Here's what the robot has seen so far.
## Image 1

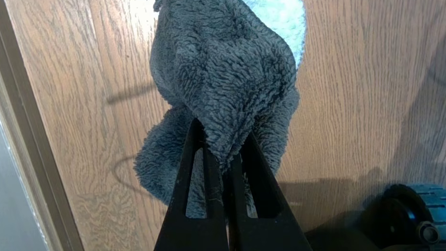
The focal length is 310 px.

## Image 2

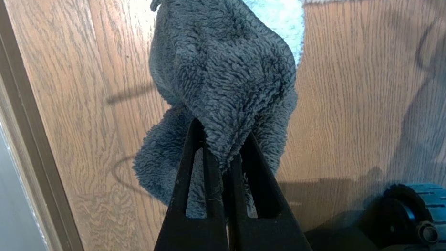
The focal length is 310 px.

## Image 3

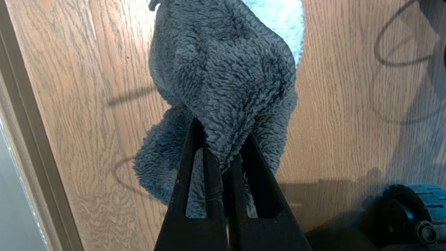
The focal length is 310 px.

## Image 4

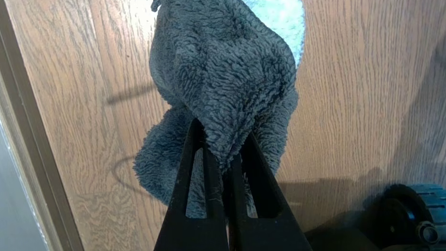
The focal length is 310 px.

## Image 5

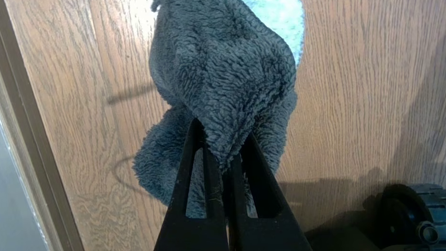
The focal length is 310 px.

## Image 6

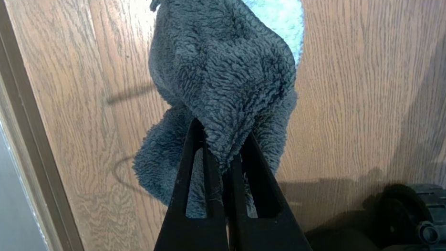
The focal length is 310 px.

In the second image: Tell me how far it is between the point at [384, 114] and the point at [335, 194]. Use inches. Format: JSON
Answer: {"estimate_in": 6.4}
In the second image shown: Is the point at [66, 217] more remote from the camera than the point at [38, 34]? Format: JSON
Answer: {"estimate": true}
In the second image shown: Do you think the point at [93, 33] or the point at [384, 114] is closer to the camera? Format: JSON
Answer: {"estimate": "point at [93, 33]"}
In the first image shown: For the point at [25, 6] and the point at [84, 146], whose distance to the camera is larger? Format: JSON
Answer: {"estimate": "point at [84, 146]"}
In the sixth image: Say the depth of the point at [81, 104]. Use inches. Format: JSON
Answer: {"estimate_in": 19.1}
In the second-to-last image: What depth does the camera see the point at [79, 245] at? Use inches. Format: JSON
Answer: {"estimate_in": 22.6}
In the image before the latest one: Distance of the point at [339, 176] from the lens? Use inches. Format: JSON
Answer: {"estimate_in": 22.4}
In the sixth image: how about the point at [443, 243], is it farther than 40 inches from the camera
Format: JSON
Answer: {"estimate": false}
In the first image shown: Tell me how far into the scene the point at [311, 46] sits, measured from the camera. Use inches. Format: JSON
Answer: {"estimate_in": 19.0}
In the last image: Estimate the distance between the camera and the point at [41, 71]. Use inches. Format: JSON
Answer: {"estimate_in": 18.2}
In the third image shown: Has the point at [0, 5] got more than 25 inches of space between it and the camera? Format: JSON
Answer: {"estimate": false}
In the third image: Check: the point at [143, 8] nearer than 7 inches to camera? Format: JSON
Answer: {"estimate": false}
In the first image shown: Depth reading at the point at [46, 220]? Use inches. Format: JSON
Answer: {"estimate_in": 19.0}
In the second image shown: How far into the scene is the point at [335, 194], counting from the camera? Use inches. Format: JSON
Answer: {"estimate_in": 23.0}
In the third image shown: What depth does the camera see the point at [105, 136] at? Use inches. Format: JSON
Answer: {"estimate_in": 20.1}
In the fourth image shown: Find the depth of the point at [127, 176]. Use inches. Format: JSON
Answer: {"estimate_in": 21.2}
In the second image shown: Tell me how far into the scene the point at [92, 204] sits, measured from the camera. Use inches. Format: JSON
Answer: {"estimate_in": 21.9}
